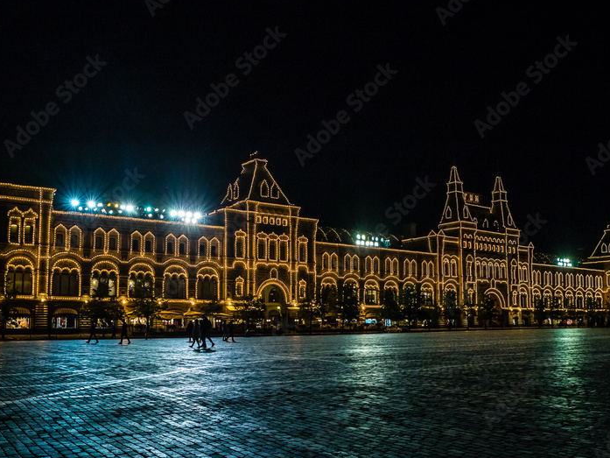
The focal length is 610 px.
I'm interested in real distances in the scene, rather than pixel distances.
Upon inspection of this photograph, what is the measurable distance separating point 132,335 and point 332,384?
3940 cm

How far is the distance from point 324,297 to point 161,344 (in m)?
36.9

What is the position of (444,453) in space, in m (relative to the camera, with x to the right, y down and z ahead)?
(1.65, 2.67, 7.26)

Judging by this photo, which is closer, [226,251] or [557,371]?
[557,371]

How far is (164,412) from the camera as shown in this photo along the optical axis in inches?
397

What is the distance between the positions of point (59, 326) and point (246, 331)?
59.6 ft

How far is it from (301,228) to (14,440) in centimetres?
6470

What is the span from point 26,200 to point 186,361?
4022 cm

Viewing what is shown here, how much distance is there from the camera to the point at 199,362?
20758 mm

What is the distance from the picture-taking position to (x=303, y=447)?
7.52 m

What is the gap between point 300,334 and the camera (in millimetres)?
53993

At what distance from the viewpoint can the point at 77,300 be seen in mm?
55967

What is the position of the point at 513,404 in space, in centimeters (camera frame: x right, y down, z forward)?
(374, 315, 1103)

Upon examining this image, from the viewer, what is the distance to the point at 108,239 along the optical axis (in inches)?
2321

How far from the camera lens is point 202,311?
62.3 meters

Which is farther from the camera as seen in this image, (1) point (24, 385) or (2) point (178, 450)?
(1) point (24, 385)

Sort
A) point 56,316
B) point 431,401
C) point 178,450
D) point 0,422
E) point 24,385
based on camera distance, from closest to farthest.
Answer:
point 178,450 → point 0,422 → point 431,401 → point 24,385 → point 56,316

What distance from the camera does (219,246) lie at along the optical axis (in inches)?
2585

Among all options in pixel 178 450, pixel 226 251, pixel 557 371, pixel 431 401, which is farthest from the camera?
pixel 226 251

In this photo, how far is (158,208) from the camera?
63146mm

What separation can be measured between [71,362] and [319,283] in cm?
5487

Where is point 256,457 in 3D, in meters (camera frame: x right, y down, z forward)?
(-0.56, 2.67, 7.05)

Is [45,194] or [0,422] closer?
[0,422]
